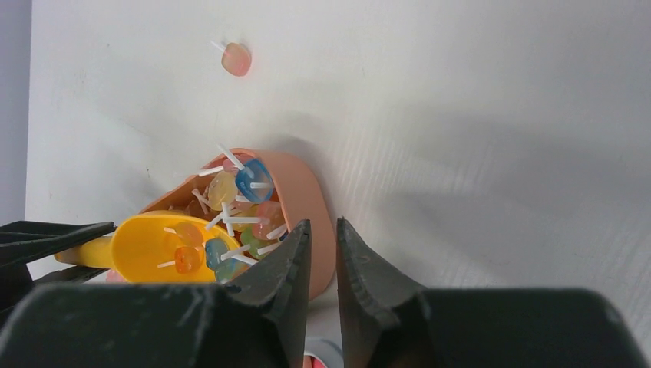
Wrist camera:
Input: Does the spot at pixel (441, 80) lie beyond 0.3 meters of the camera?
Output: No.
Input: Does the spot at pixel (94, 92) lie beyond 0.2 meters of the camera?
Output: Yes.
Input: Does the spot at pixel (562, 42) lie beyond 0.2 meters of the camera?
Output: No.
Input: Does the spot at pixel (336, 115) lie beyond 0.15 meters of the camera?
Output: Yes.
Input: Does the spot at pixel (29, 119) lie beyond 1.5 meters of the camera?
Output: No.
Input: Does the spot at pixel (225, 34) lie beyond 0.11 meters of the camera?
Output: Yes.
